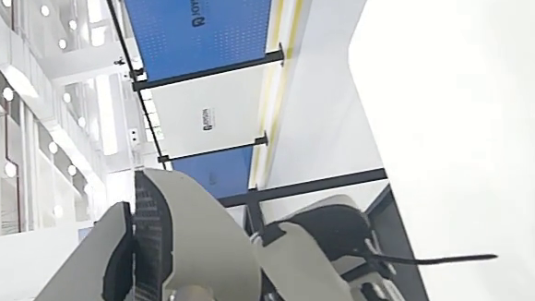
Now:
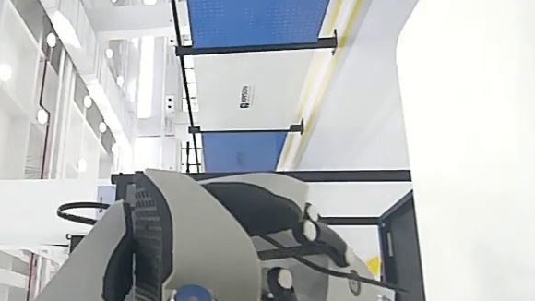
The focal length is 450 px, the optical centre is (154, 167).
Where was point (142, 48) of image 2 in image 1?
[98, 87]
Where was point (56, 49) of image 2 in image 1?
[14, 102]
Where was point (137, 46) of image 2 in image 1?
[93, 86]
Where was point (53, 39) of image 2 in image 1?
[9, 93]
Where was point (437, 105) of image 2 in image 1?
[394, 108]
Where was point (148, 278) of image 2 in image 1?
on the gripper
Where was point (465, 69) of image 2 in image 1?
[413, 72]
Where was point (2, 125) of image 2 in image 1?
out of view
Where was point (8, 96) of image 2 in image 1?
out of view
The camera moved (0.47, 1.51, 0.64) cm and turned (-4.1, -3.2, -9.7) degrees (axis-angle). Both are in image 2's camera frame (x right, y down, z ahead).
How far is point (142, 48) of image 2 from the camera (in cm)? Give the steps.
In image 1: (98, 87)
Lens distortion: small
Without the rotation = (98, 87) rotated by (4.1, 3.2, 9.7) degrees = (140, 48)
Disparity in x = 140 - 142 = -2 px, too small to triangulate
Depth ≈ 565.1 cm
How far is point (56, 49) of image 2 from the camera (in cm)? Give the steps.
In image 1: (14, 102)
Lens distortion: small
Without the rotation = (14, 102) rotated by (4.1, 3.2, 9.7) degrees = (55, 49)
Disparity in x = 55 - 56 = -1 px, too small to triangulate
Depth ≈ 488.8 cm
